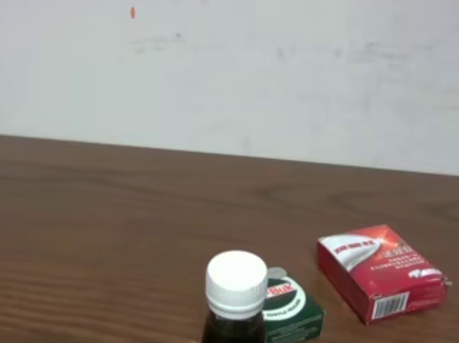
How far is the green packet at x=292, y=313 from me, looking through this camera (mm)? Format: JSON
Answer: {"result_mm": 323}
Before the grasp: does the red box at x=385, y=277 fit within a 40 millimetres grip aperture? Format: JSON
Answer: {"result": false}
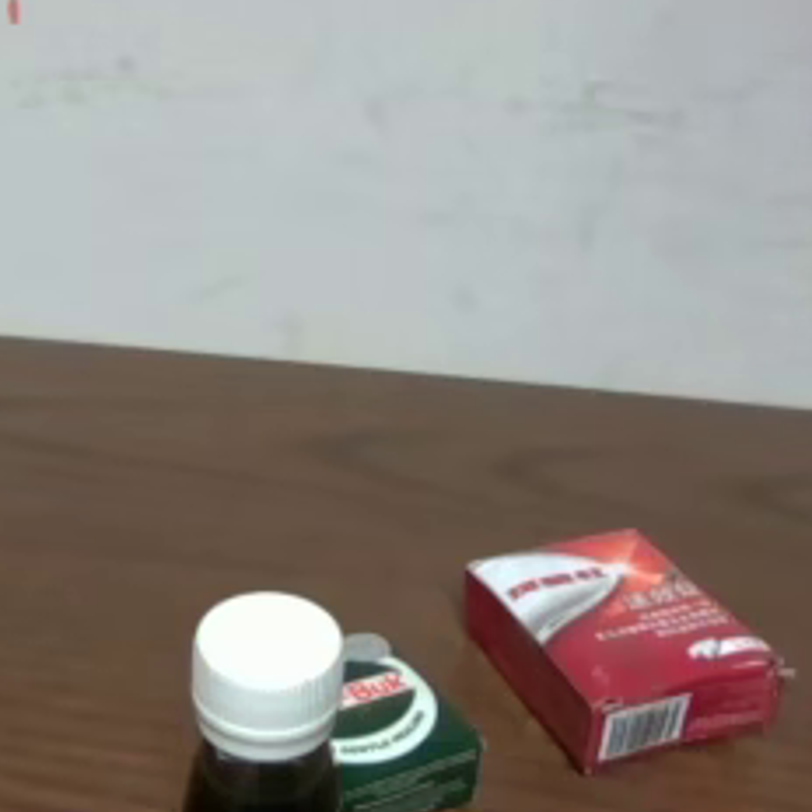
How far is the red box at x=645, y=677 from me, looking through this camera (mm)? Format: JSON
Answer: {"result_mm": 348}
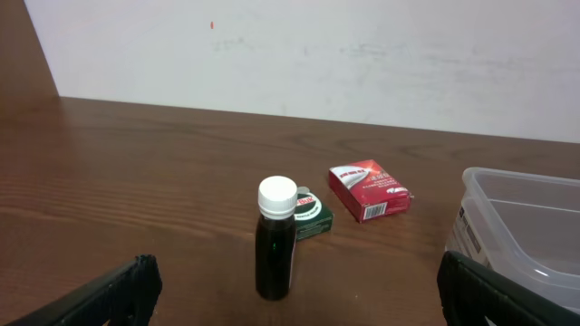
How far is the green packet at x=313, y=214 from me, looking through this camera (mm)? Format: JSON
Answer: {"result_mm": 324}
